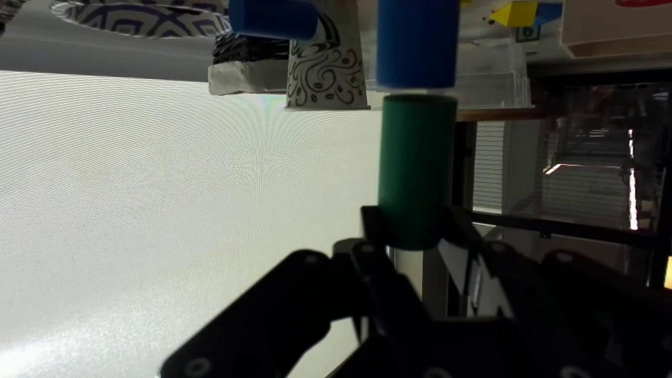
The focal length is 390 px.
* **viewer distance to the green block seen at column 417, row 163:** 5.6 in.
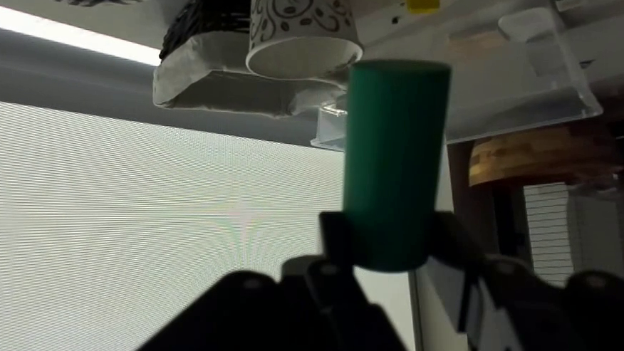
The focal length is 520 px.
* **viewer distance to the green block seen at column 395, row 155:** 5.6 in.
